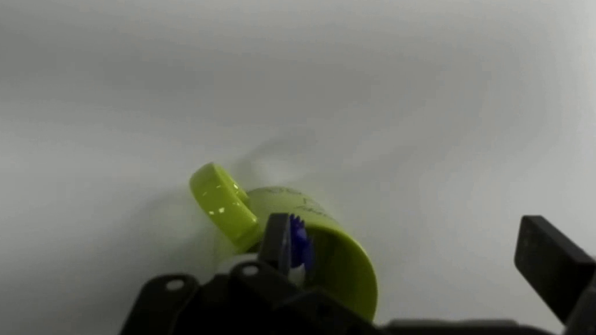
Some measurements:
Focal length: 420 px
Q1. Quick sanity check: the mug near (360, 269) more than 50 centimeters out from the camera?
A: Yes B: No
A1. B: No

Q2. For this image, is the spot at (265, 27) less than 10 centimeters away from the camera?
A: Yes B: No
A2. B: No

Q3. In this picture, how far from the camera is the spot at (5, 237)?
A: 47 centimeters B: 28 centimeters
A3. B: 28 centimeters

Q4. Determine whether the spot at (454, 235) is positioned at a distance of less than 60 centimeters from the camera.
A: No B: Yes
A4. B: Yes

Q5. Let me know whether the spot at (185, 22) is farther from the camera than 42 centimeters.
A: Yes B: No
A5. B: No

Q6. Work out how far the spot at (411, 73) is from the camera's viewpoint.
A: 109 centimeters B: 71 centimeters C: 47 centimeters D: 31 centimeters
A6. D: 31 centimeters

